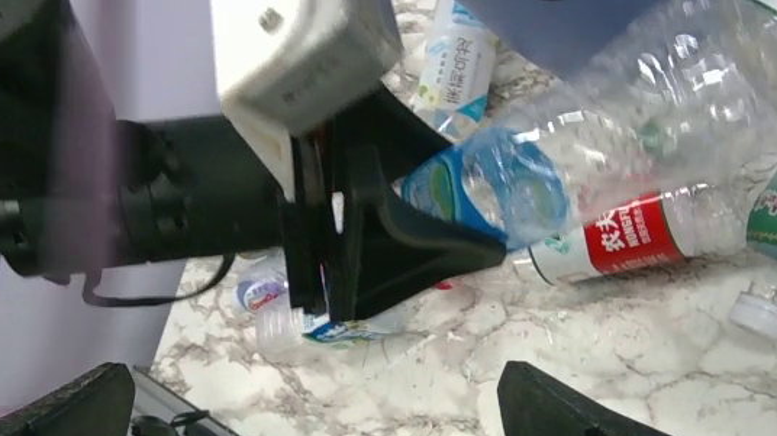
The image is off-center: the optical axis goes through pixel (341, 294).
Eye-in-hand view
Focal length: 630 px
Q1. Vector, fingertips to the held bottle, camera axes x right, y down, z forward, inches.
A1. (5.0, -3.9, 4.8)

